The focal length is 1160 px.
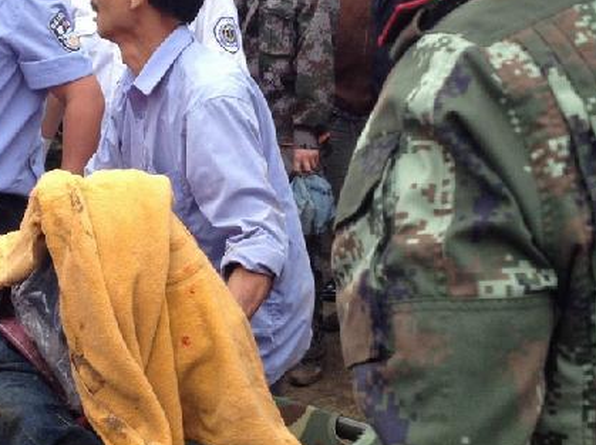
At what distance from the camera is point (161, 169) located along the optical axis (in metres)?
2.81

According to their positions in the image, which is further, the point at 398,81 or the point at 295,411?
the point at 295,411

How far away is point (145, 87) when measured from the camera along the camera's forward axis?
2747mm

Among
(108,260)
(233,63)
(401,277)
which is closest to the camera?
(401,277)

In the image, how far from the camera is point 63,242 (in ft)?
7.70

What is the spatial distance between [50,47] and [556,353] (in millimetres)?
2683

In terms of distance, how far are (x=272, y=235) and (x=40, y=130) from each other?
1310 mm

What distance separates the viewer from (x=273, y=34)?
4.98 meters

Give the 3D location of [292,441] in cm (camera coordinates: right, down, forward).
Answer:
(-1, 44, 236)

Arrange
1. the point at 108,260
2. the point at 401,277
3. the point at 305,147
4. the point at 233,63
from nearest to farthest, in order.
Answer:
the point at 401,277
the point at 108,260
the point at 233,63
the point at 305,147

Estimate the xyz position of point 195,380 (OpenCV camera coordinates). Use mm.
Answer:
(-211, 323, 2398)

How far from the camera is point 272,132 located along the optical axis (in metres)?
2.80

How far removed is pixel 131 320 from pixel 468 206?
4.59 ft

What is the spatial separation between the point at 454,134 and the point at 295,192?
3843 millimetres

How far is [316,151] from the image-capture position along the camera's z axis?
16.4 feet

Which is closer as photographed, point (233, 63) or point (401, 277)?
point (401, 277)

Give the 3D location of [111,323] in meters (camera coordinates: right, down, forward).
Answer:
(-0.36, 0.20, 2.26)

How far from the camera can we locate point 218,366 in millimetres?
2381

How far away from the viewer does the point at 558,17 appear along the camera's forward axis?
3.39 feet

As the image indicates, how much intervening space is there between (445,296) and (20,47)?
105 inches

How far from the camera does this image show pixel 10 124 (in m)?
3.47

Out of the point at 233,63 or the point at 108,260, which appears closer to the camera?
the point at 108,260

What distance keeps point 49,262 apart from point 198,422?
1.60 ft
